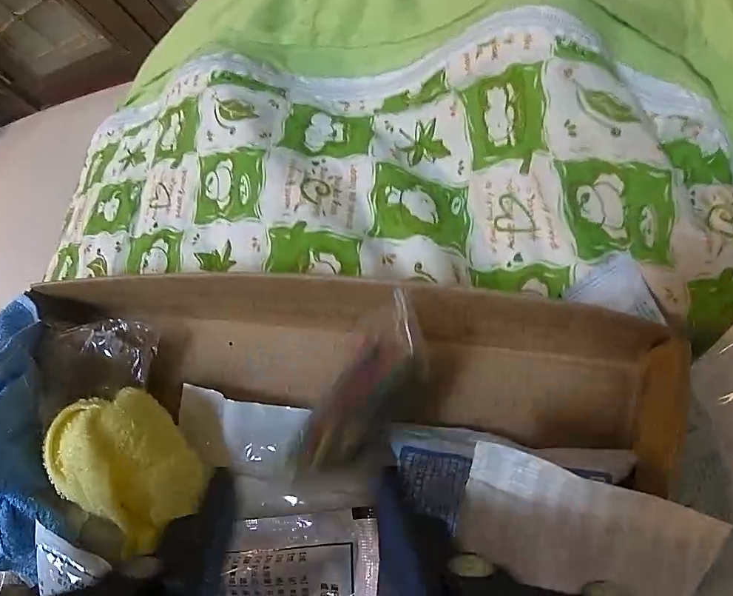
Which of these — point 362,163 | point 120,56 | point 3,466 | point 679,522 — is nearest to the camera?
point 679,522

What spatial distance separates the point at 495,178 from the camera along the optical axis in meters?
0.176

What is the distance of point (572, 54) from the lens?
0.144 metres

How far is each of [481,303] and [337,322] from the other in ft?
0.191

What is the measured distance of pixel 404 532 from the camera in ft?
0.291

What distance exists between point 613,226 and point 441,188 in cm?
7.7

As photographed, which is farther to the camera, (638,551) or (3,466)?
(3,466)

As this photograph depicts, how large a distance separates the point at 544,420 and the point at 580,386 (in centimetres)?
1.7

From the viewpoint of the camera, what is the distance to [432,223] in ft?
0.600

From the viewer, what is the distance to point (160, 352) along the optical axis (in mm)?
198

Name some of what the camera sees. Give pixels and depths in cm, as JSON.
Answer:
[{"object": "box", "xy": [530, 335], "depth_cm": 14.0}]

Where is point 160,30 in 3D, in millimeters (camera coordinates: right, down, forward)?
(-510, -739, 978)

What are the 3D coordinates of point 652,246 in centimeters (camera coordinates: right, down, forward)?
(9.9, -2.1, 13.4)

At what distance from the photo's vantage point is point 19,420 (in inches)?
5.37

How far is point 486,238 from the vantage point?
0.580 ft

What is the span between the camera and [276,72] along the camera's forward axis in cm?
23.1

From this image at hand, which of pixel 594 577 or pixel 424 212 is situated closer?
pixel 594 577

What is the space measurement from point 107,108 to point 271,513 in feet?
4.845
